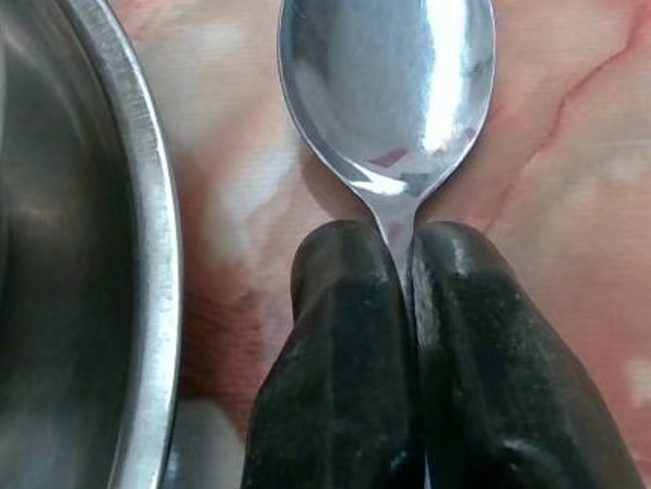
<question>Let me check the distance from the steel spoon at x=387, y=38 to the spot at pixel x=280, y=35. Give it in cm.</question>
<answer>2.2cm.</answer>
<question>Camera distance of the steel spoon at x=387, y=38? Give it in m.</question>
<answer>0.118m.</answer>
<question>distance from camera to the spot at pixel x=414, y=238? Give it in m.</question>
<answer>0.092m.</answer>
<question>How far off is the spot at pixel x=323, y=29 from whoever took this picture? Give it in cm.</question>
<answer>12.0cm.</answer>
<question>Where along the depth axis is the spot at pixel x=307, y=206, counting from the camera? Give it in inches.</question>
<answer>4.3in.</answer>
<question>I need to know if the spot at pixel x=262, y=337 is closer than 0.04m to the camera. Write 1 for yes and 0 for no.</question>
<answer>0</answer>
